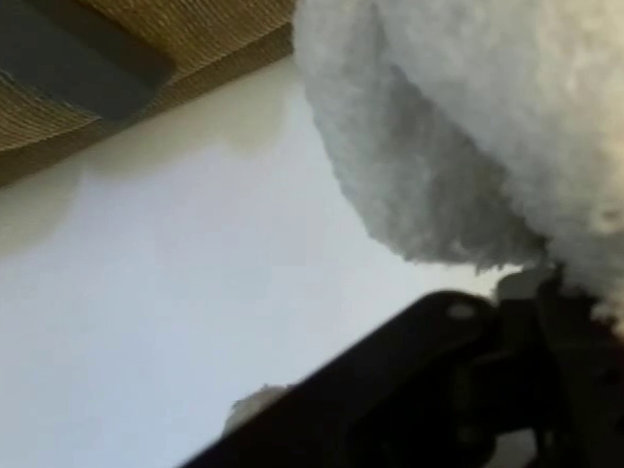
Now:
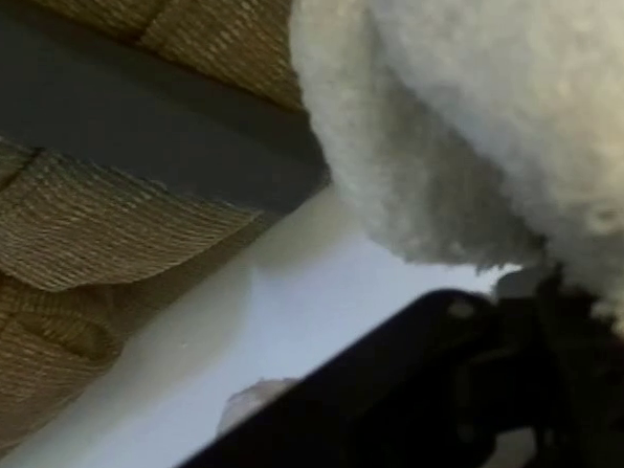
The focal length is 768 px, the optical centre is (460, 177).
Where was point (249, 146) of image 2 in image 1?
[93, 58]
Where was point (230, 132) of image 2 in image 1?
[78, 44]
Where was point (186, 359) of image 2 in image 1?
[7, 240]
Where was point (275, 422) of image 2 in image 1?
on the gripper
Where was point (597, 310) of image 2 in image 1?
on the gripper
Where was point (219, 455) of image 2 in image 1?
on the gripper
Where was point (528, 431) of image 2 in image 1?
on the gripper
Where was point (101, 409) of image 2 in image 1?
out of view
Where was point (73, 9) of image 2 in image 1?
out of view
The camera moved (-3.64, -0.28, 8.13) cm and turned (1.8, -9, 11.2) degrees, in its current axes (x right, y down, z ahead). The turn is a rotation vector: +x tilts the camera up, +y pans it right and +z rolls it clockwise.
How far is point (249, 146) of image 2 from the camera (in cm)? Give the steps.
Match in image 1: (93, 58)
Lens distortion: small
With the camera's turn undone = (93, 58) rotated by (-1.8, 9, -11.2) degrees = (220, 146)
Disparity in x = 220 - 249 = -29 px
Pixels from centre = 220 - 460 = -240 px
Depth = (focal length * move right - pixels from centre * move ahead) / disparity = (768 * (-3.64) - (-240) * 8.13) / (-29) = (-2795.52 - (-1951.2)) / (-29) = -844.32 / (-29) = 29.1 cm
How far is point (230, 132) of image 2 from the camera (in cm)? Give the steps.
Match in image 1: (78, 44)
Lens distortion: small
With the camera's turn undone = (78, 44) rotated by (-1.8, 9, -11.2) degrees = (204, 136)
Disparity in x = 204 - 230 = -26 px
Pixels from centre = 204 - 460 = -256 px
Depth = (focal length * move right - pixels from centre * move ahead) / disparity = (768 * (-3.64) - (-256) * 8.13) / (-26) = (-2795.52 - (-2081.28)) / (-26) = -714.24 / (-26) = 27.5 cm
